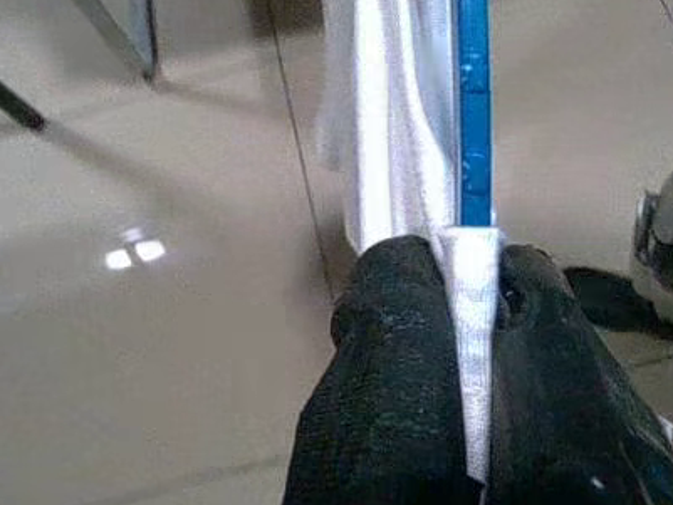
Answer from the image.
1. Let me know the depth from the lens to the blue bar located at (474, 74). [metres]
0.081 m.
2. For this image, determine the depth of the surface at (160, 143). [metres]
0.972 m.
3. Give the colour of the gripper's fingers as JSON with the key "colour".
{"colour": "black"}
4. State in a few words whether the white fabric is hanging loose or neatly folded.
hanging loose
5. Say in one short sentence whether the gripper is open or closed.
The gripper is closed, with white fabric pinched between its fingers.
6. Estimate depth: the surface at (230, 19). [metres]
1.018 m.
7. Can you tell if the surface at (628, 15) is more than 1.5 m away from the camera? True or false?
False.
